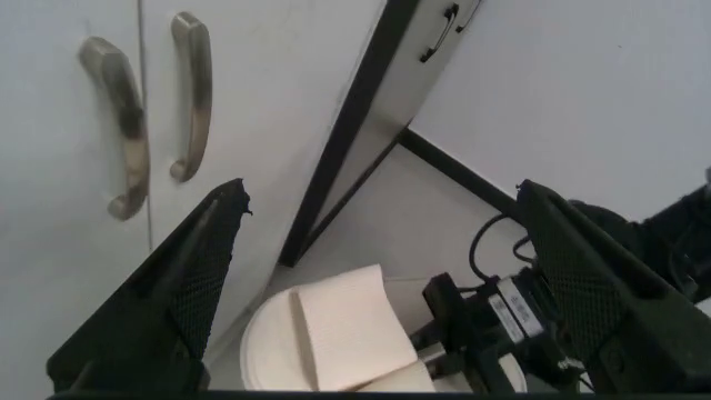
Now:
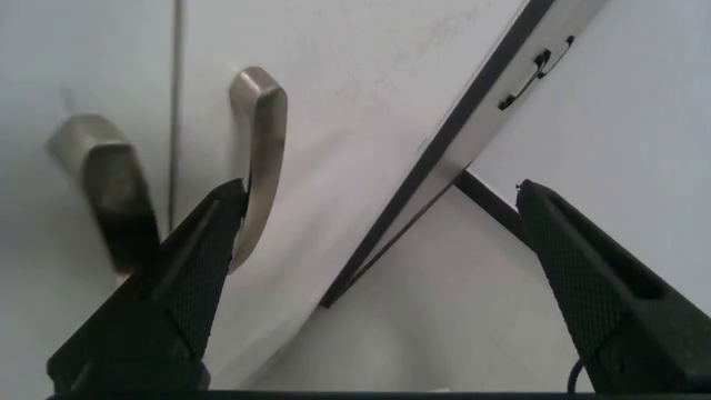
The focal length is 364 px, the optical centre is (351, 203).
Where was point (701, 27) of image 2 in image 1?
out of view
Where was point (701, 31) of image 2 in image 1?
out of view
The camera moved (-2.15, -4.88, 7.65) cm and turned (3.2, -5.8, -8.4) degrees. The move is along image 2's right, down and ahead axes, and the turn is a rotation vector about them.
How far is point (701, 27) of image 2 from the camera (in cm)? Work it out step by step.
In image 1: out of view, so can't triangulate
Depth: about 71.8 cm
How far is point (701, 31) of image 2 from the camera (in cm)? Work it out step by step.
In image 1: out of view, so can't triangulate
Depth: about 72.0 cm
